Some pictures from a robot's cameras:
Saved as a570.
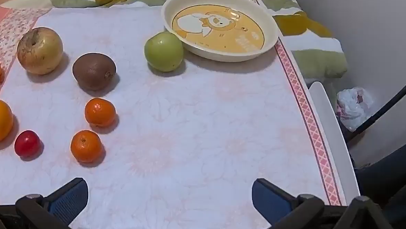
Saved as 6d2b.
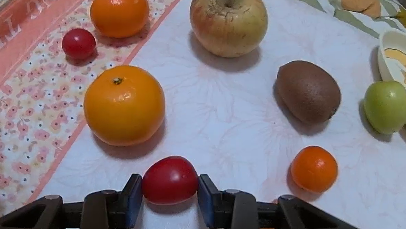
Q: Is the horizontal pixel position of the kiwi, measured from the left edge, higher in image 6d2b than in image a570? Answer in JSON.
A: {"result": "yes"}
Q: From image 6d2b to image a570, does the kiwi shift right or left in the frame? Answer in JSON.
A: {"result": "left"}
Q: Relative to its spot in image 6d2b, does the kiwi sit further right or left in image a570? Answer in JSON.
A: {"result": "left"}
